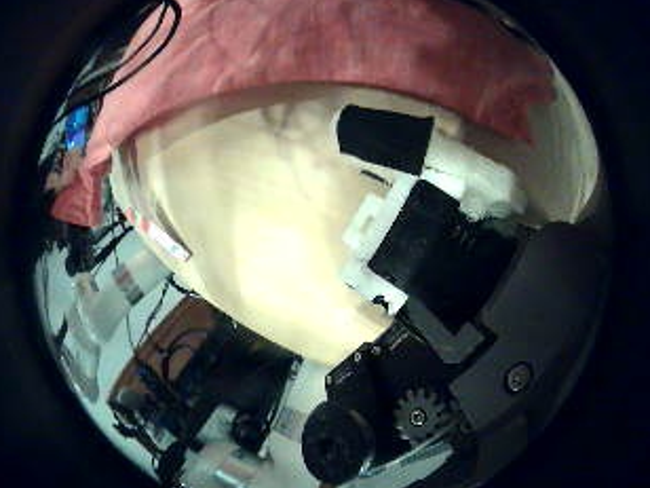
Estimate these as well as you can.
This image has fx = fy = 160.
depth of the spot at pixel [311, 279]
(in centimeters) About 9.9 centimeters.
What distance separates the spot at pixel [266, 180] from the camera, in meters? About 0.070 meters from the camera.
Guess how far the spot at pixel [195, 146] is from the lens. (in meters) The depth is 0.069 meters.
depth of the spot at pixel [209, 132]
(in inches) Around 2.4 inches.
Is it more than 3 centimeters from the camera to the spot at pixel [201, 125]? Yes.
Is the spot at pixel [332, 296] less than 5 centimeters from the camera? No.
